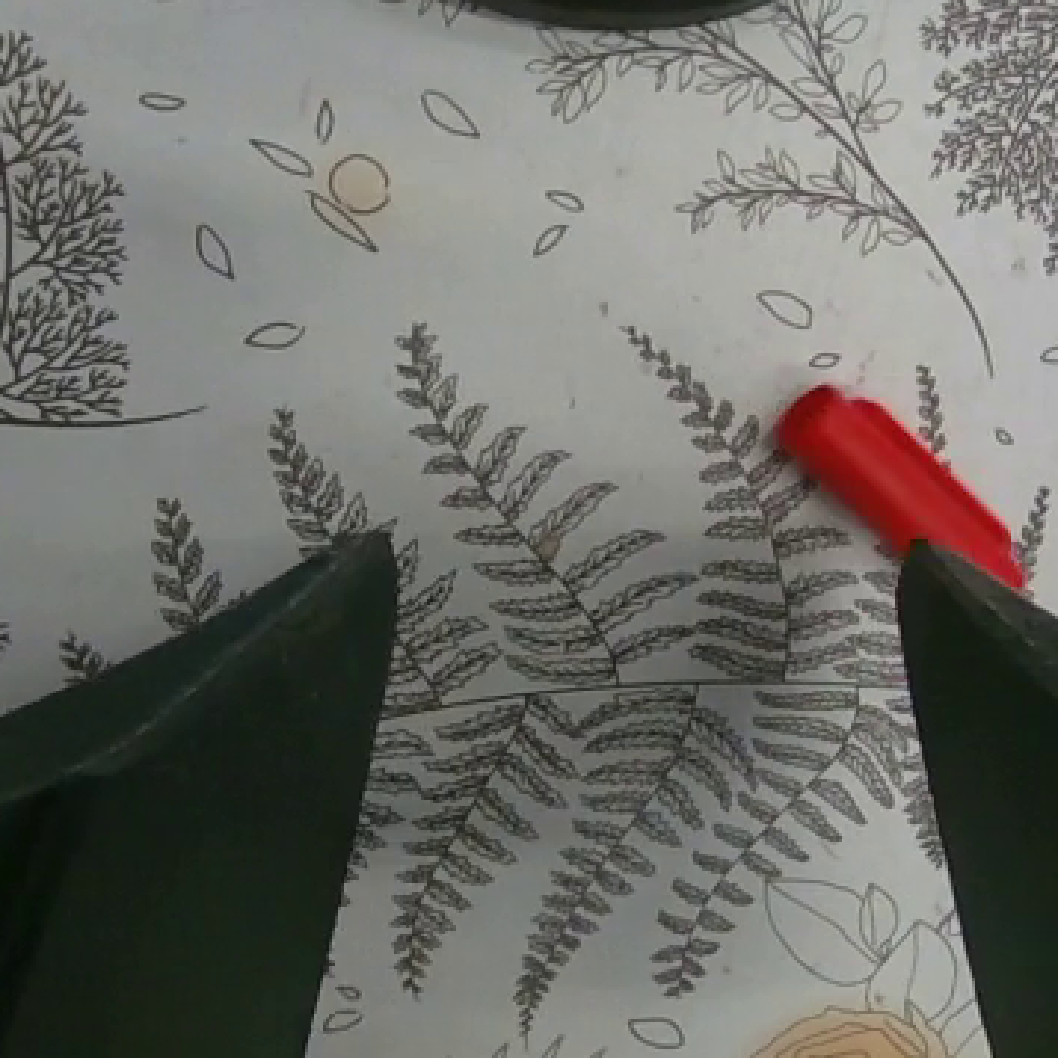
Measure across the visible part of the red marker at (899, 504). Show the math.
True size ≈ 1.3 cm
Opposite edges: (876, 530), (939, 460)
Size in pixels = √((939 − 876)² + (530 − 460)²) = 94 px
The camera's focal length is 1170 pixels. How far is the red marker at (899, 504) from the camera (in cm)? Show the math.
Depth = focal length × true size ÷ size in pixels = 1170 × 1.3 ÷ 94 = 16.2 cm
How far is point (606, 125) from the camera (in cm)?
15.1
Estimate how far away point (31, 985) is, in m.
0.07
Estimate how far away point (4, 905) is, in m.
0.06
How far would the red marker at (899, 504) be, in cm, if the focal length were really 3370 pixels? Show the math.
Depth = focal length × true size ÷ size in pixels = 3370 × 1.3 ÷ 94 = 46.6 cm
